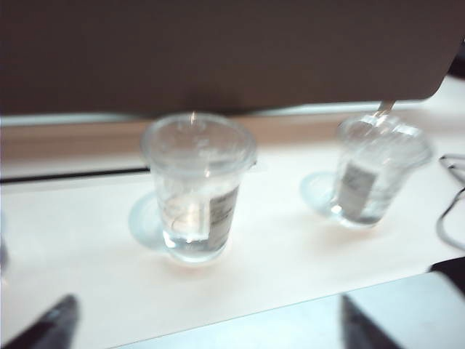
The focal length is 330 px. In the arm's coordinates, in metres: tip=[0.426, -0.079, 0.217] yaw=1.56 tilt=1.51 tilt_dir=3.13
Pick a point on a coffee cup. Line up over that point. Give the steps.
Coffee cup: at (197, 190)
Where the gripper would land: below the image
Error right in the image ≈ -0.021 m
Error up in the image ≈ 0.147 m
Image right, in the arm's axes = (cos(yaw), sin(yaw)) = (cos(1.56), sin(1.56)) = (0.011, 1.000)
Image up, in the arm's axes = (-sin(yaw), cos(yaw)) = (-1.000, 0.011)
Move = error right · image right + error up · image up = -0.021 · (0.011, 1.000) + 0.147 · (-1.000, 0.011) = (-0.147, -0.019) m
Target = tip + move = (0.426, -0.079) + (-0.147, -0.019) = (0.279, -0.098) m
Distance to move = √((-0.147)² + (-0.019)²) = 0.148 m
Lined up before the move (within 0.02 m)? 0.148 ≥ 0.02, so no
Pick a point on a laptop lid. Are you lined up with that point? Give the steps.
Laptop lid: at (304, 328)
Where the gripper would land: below the image
Error right in the image ≈ 0.069 m
Error up in the image ≈ 0.094 m
Image right, in the arm's axes = (cos(yaw), sin(yaw)) = (cos(1.56), sin(1.56)) = (0.011, 1.000)
Image up, in the arm's axes = (-sin(yaw), cos(yaw)) = (-1.000, 0.011)
Move = error right · image right + error up · image up = 0.069 · (0.011, 1.000) + 0.094 · (-1.000, 0.011) = (-0.093, 0.070) m
Target = tip + move = (0.426, -0.079) + (-0.093, 0.070) = (0.333, -0.009) m
Distance to move = √((-0.093)² + 0.070²) = 0.116 m
Lined up (within 0.02 m)? 0.116 ≥ 0.02, so no
